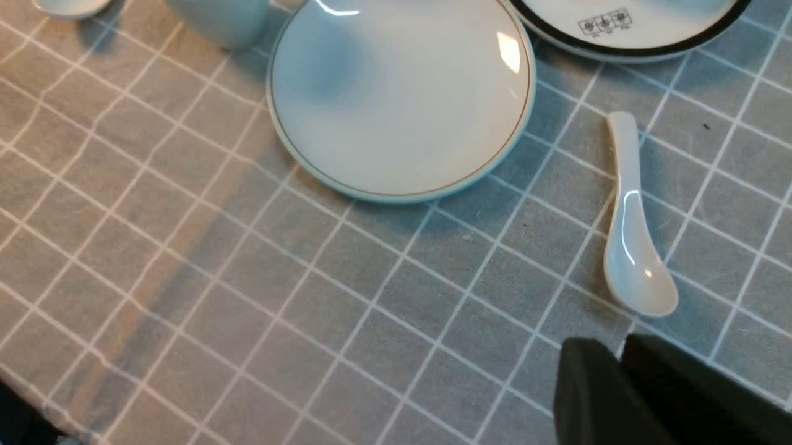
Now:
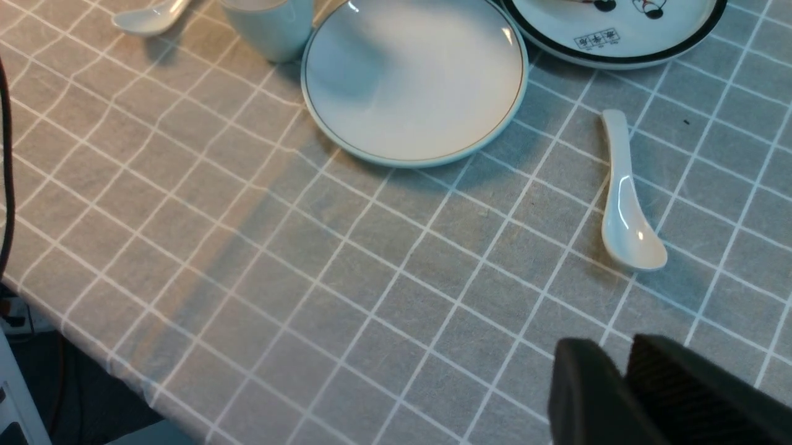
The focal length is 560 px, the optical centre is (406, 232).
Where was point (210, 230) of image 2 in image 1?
[155, 255]
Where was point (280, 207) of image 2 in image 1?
[235, 229]
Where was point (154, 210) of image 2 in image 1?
[91, 231]
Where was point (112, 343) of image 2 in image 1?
[48, 389]
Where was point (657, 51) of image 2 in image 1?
[675, 41]
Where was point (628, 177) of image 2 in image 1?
[636, 192]
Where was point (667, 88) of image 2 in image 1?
[685, 84]
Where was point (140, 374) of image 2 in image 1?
[78, 424]
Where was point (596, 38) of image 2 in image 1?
[604, 22]
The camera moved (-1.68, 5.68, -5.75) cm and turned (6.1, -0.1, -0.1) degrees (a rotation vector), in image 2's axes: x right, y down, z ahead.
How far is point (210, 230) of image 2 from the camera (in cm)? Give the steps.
Same point in image 1: (155, 255)
Lens distortion: small
With the camera's turn undone = (155, 255) rotated by (-6.1, 0.1, 0.1) degrees = (154, 315)
Shift in y = 315 − 230 = 85 px
Pixels from centre = 315 − 232 = 83 px
Depth = (focal length × move down − pixels from centre × move ahead) ÷ shift = (560 × 5.68 − 83 × (-5.75)) ÷ 85 = (3180.8 − (-477.25)) ÷ 85 = 3658.05 ÷ 85 = 43.0 cm
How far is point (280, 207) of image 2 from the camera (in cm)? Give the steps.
Same point in image 1: (235, 229)
Lens distortion: small
With the camera's turn undone = (235, 229) rotated by (-6.1, 0.1, 0.1) degrees = (235, 288)
Shift in y = 288 − 207 = 81 px
Pixels from centre = 288 − 232 = 56 px
Depth = (focal length × move down − pixels from centre × move ahead) ÷ shift = (560 × 5.68 − 56 × (-5.75)) ÷ 81 = (3180.8 − (-322)) ÷ 81 = 3502.8 ÷ 81 = 43.2 cm
